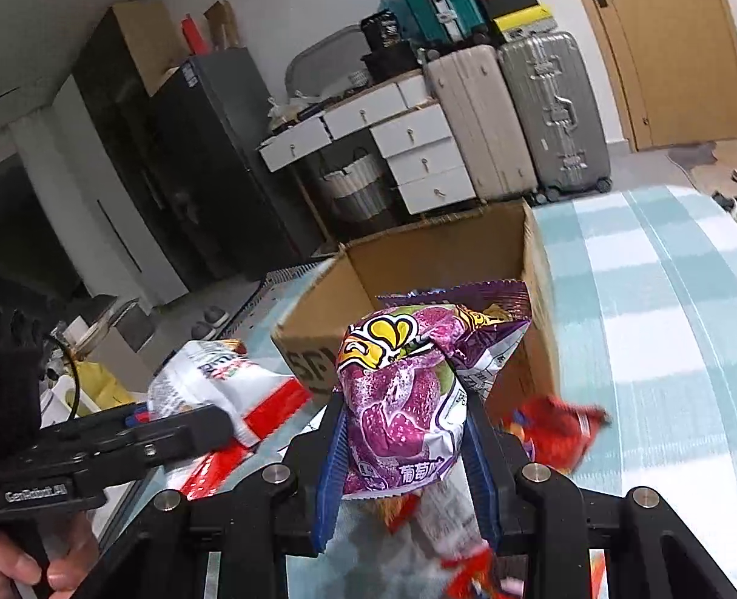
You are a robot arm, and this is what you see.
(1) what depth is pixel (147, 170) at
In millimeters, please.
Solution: approx. 2551 mm
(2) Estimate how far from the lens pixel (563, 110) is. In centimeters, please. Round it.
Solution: approx. 132 cm
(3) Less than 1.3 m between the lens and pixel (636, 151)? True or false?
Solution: false
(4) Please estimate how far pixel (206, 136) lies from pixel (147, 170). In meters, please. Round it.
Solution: approx. 0.92 m
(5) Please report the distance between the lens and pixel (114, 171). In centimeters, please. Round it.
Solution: approx. 263 cm
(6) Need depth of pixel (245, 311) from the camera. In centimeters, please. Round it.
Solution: approx. 229 cm
